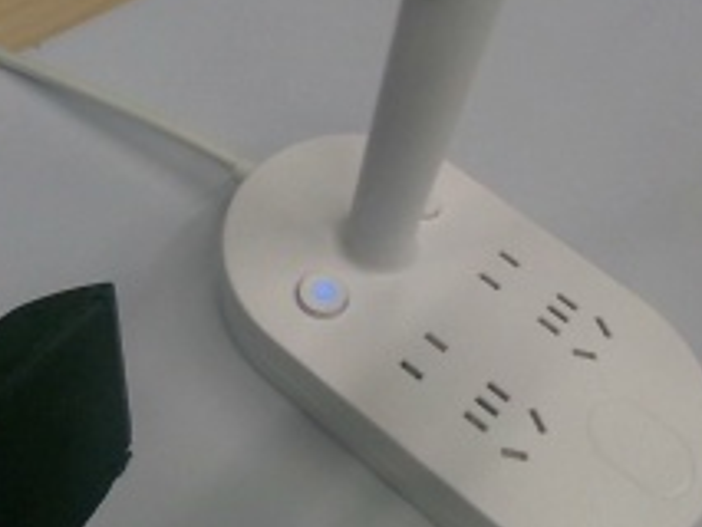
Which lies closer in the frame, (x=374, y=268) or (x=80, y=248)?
(x=374, y=268)

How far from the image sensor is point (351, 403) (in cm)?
20.8

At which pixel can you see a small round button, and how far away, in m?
[324,298], 0.223 m

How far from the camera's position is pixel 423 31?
0.157m

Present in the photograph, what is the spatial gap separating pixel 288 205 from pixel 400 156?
6.3 centimetres

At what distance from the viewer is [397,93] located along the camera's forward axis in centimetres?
17.6

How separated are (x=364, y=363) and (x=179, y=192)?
10.9 centimetres

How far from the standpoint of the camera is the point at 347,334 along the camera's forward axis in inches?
8.65

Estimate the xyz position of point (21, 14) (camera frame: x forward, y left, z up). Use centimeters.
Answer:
(34.8, 15.6, 11.8)

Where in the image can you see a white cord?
(1, 54)

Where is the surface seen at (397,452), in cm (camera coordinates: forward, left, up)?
(20.7, -1.4, -5.5)

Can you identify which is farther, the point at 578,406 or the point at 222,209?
the point at 222,209

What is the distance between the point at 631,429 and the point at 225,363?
13.1 cm

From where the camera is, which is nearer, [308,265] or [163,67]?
[308,265]

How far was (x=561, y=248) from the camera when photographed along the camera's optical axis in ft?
0.822

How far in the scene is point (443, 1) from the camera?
0.488 feet

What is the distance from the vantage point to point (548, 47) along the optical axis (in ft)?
1.180

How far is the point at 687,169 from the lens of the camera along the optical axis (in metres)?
0.326

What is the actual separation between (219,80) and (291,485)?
0.586ft
